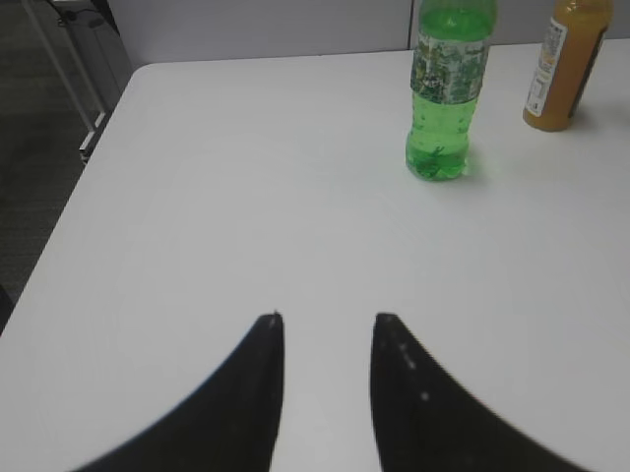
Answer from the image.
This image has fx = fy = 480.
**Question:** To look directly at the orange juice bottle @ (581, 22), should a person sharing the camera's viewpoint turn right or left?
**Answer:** right

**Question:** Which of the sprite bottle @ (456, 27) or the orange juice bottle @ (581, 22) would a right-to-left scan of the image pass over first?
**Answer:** the orange juice bottle

